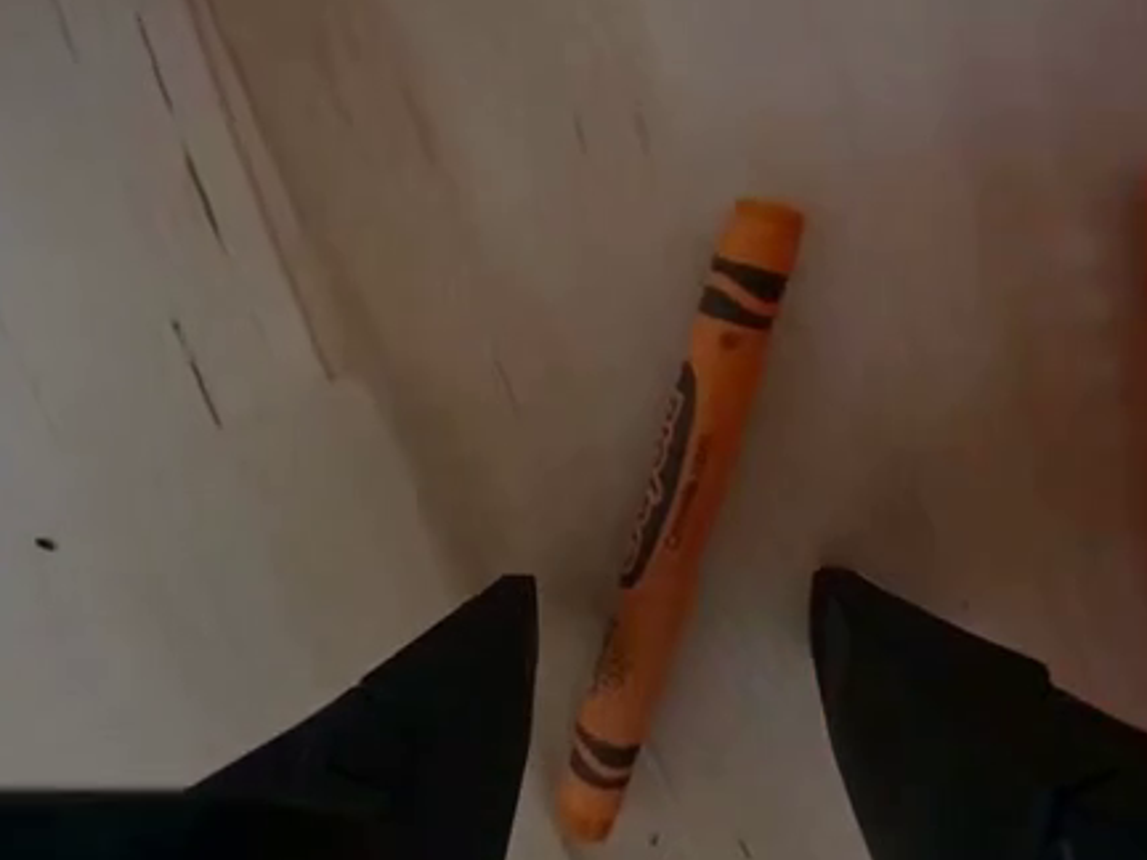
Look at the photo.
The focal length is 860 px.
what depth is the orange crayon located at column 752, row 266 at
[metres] 0.093 metres
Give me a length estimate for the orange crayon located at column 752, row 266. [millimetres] 83 millimetres
